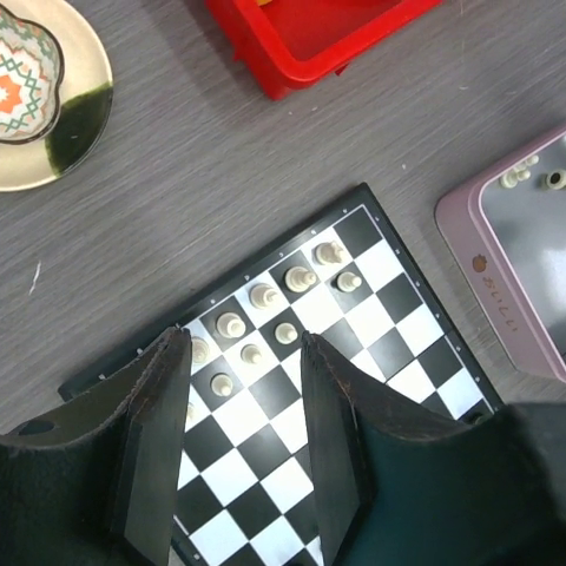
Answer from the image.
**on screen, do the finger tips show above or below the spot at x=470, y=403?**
The finger tips appear above the spot at x=470, y=403 in the image.

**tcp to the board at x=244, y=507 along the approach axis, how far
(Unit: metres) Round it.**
The board at x=244, y=507 is 0.01 metres ahead.

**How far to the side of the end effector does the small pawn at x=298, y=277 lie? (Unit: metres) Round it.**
My estimate is 0.04 metres to the right.

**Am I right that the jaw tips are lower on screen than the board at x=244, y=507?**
No.

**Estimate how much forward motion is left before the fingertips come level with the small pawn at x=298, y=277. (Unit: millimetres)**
About 146 millimetres.

